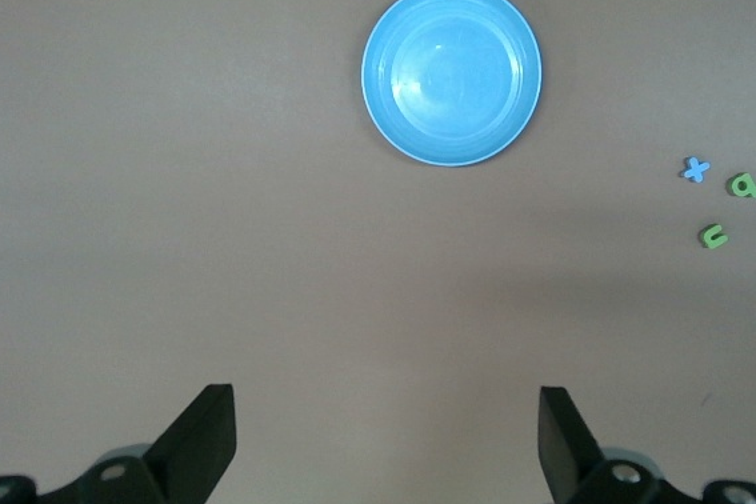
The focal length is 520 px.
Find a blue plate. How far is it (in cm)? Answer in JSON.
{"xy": [451, 67], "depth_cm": 59.1}
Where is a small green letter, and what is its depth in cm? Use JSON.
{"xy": [712, 238], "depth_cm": 60.8}
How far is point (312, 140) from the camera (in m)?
0.62
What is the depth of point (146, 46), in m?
0.61
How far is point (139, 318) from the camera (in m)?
0.66
